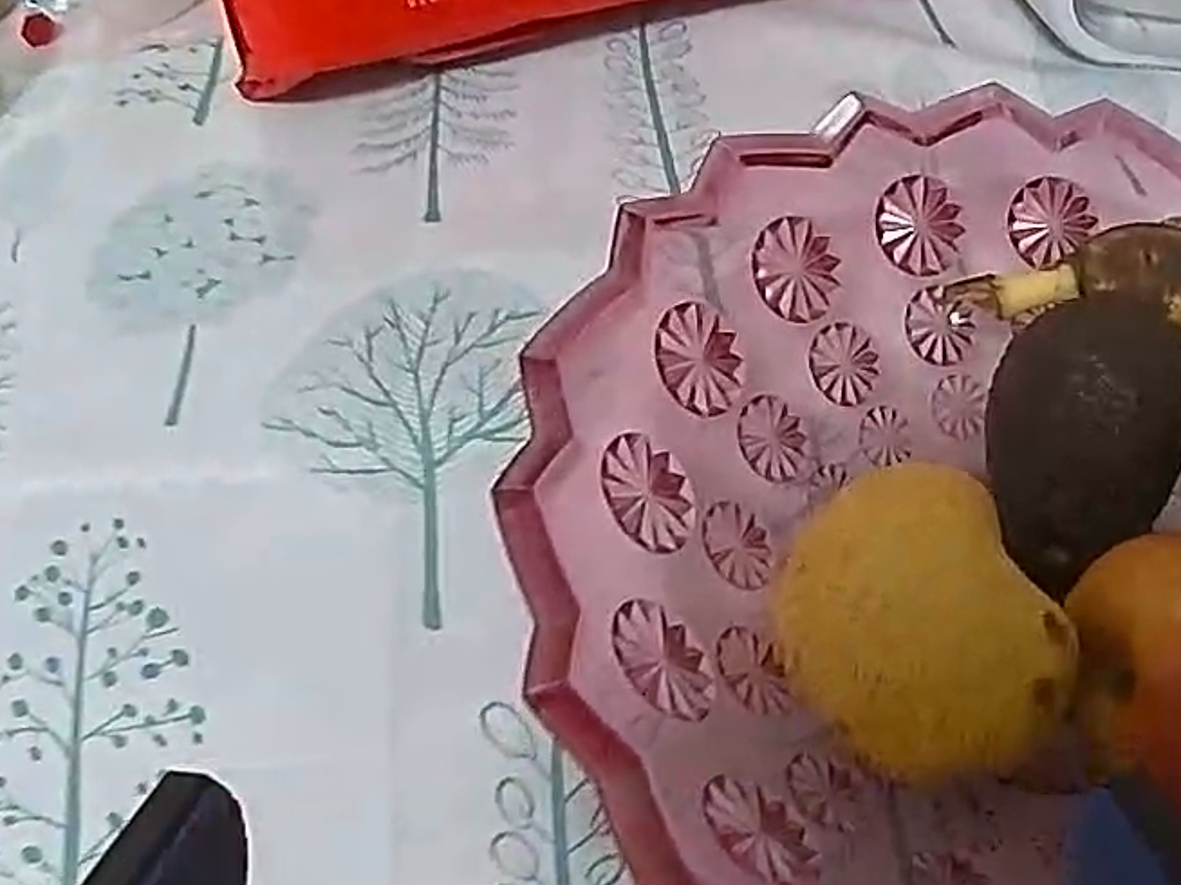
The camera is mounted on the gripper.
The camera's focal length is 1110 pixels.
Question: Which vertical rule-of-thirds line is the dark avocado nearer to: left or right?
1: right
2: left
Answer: 1

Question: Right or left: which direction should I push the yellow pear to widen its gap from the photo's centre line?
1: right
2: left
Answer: 1

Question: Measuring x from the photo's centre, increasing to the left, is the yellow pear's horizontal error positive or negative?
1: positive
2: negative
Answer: 2

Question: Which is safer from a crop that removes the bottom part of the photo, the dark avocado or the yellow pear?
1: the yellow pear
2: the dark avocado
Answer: 2

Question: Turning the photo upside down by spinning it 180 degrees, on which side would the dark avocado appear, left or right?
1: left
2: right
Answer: 1

